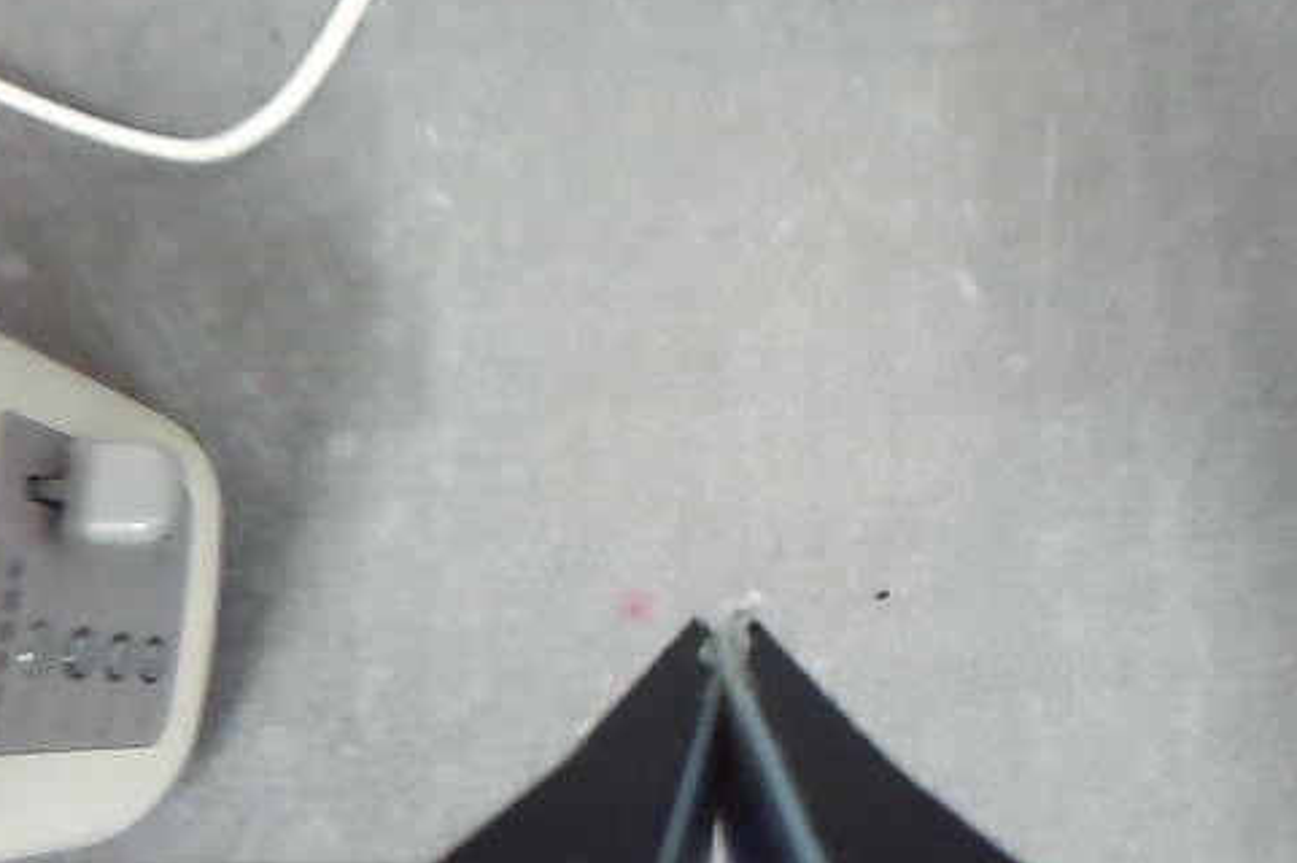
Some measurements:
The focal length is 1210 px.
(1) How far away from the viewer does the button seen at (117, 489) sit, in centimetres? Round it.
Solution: Approximately 31 cm
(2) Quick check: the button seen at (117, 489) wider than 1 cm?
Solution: Yes
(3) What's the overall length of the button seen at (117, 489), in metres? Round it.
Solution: Approximately 0.04 m
